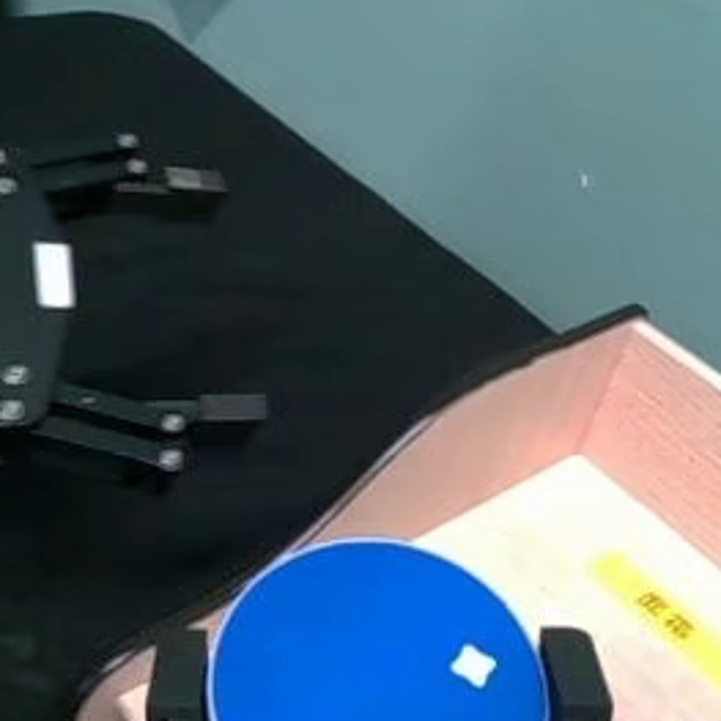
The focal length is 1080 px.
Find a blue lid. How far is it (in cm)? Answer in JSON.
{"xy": [376, 686], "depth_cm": 14.9}
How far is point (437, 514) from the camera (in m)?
0.308
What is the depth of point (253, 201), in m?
0.612
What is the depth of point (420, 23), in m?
0.584
